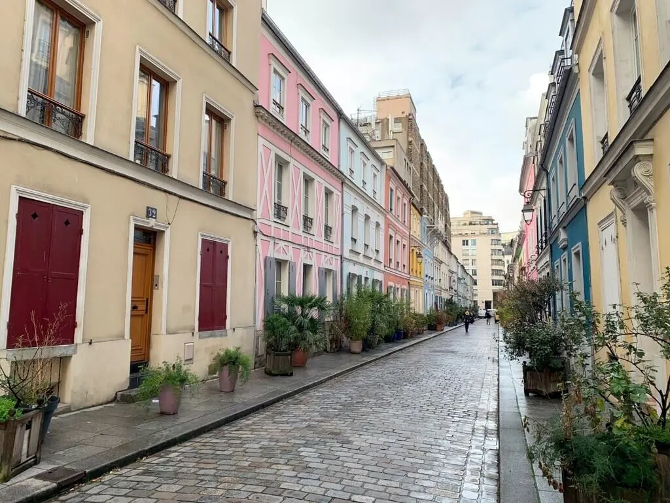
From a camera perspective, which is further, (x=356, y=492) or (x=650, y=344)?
(x=650, y=344)

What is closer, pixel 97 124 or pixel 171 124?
pixel 97 124

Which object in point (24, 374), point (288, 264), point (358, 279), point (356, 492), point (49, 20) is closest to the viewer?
point (356, 492)

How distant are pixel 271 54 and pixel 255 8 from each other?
135cm

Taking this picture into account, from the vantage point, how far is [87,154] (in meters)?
7.81

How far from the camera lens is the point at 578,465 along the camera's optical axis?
10.7 ft

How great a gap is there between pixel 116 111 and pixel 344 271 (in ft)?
43.4

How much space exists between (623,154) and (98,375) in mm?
8511

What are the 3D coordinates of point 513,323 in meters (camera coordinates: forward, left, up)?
(10.10, -3.72, -1.51)

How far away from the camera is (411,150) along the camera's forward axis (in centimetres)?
3769

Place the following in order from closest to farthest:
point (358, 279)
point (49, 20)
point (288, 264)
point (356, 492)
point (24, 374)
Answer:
point (356, 492) → point (24, 374) → point (49, 20) → point (288, 264) → point (358, 279)

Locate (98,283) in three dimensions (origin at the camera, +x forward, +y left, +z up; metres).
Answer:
(8.02, 3.91, -0.54)

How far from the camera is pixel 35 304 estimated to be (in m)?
6.93

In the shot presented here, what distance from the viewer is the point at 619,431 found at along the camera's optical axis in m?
3.36

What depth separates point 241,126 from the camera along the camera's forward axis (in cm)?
1273

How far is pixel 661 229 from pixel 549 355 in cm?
355

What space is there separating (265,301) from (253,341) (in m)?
1.25

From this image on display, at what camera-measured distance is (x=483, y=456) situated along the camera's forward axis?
5941 millimetres

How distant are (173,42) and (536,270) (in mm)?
21619

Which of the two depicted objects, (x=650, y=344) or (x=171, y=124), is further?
(x=171, y=124)

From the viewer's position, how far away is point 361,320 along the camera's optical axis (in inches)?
682

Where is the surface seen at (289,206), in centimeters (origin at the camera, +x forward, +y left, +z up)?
(1547, 145, 143)

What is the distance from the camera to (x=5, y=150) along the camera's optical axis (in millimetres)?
6523
